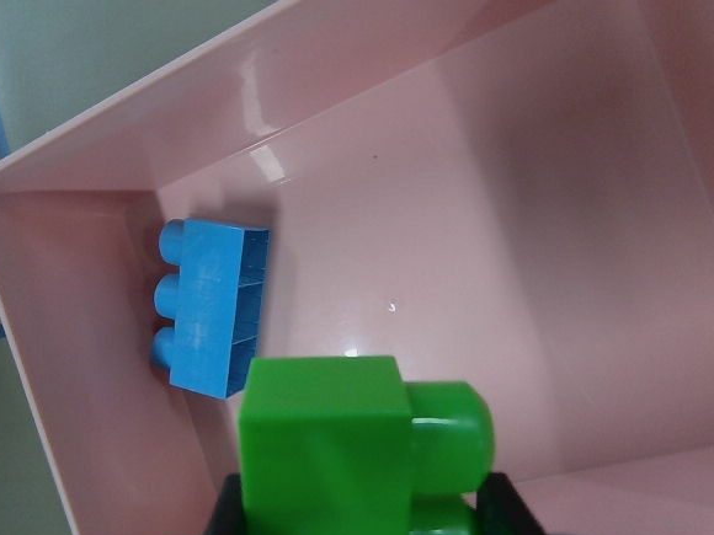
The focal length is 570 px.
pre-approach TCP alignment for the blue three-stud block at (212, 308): Left: 7.2 cm, then up: 3.4 cm.
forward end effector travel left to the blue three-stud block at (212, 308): 15.3 cm.
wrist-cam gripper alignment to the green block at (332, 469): Left: 0.9 cm, then up: 2.2 cm.
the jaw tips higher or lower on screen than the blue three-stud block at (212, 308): Lower.
